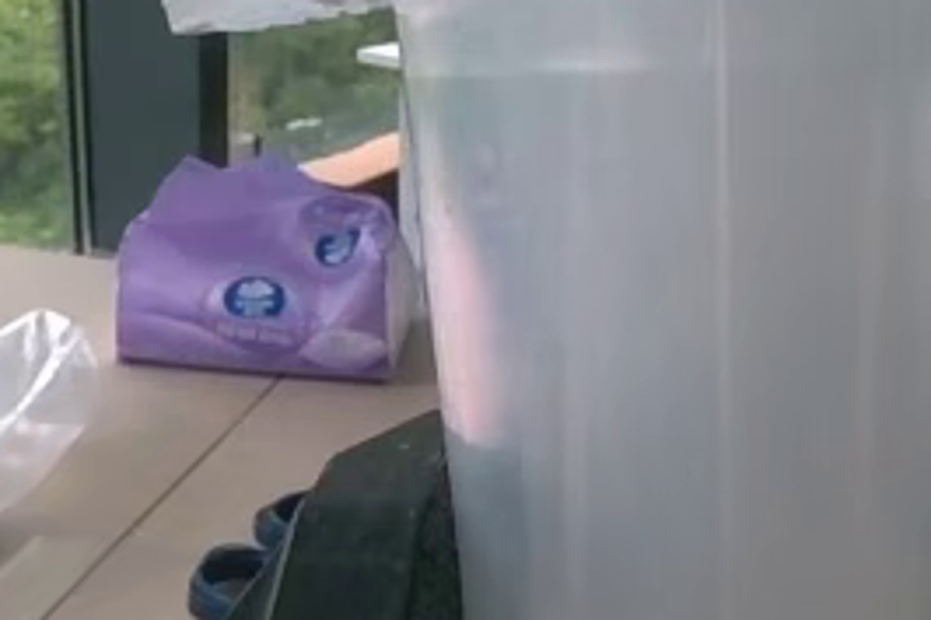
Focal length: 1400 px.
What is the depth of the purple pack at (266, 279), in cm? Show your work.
True size ≈ 8.7 cm
Endpoints: (260, 373), (275, 164)
Size in the image = √((275 − 260)² + (373 − 164)²) = 210 px
Distance = focal length × true size ÷ size in the image = 1400 × 8.7 ÷ 210 = 58.0 cm
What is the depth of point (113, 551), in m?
0.447
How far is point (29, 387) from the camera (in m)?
0.458
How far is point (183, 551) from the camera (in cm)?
45.1
